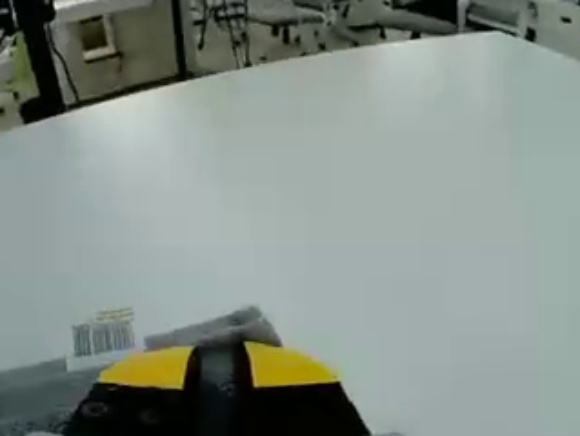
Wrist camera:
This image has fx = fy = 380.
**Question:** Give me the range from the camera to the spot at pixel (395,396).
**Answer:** ~118 mm.

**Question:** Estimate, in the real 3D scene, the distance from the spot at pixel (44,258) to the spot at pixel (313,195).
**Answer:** ~141 mm.

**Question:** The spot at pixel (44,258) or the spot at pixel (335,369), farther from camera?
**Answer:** The spot at pixel (44,258).

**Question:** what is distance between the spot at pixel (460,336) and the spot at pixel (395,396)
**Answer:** ~37 mm.

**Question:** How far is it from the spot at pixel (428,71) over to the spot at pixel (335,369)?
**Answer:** ~350 mm.

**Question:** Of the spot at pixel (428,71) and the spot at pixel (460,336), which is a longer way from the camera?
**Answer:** The spot at pixel (428,71).

